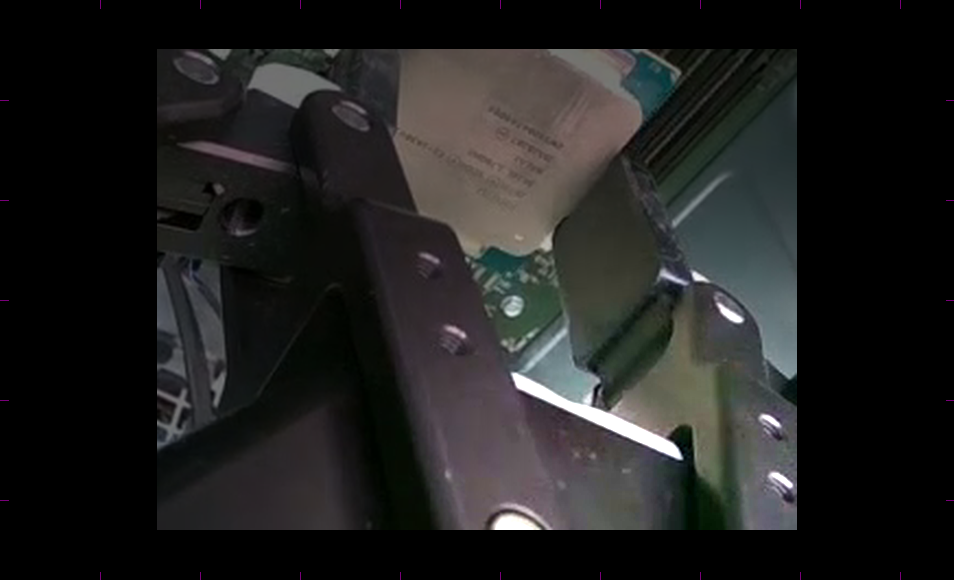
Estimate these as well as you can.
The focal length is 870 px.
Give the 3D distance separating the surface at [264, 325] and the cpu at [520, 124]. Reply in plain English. Somewhere around 6.2cm.
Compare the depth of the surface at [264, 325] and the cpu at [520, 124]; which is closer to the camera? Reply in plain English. The surface at [264, 325] is the nearer one.
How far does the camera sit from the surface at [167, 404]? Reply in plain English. Depth: 32.4cm.
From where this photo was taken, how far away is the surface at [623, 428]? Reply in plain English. Somewhere near 9.5cm.
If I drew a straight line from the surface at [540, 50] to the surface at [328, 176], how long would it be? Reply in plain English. approx 5.6cm
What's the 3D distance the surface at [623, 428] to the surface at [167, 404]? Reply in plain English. My estimate is 26.6cm.
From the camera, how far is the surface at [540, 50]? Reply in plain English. The surface at [540, 50] sits about 13.7cm away.
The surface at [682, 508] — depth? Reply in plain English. I'd say 8.9cm.
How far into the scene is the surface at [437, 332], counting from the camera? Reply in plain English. Looks like 7.9cm.
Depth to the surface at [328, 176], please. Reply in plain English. It's about 9.5cm away.
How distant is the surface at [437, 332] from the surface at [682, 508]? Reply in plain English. I'd say 3.1cm.
